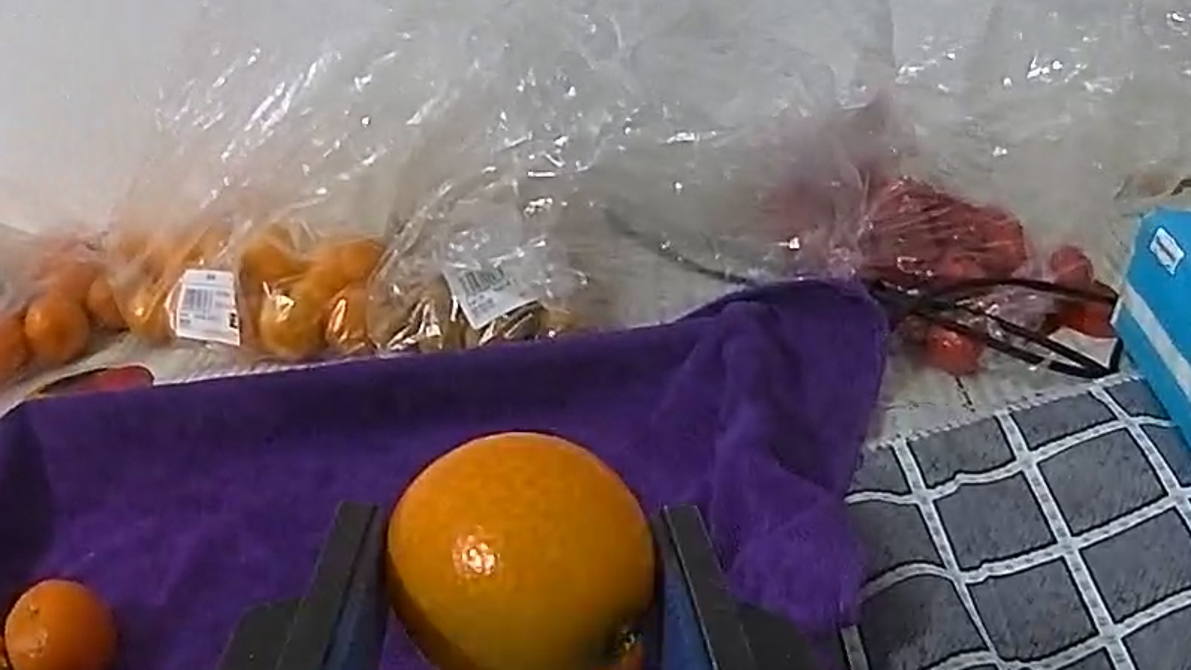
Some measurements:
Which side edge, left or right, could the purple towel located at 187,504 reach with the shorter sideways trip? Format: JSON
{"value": "left"}

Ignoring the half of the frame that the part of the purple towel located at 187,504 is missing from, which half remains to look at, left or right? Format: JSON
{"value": "left"}

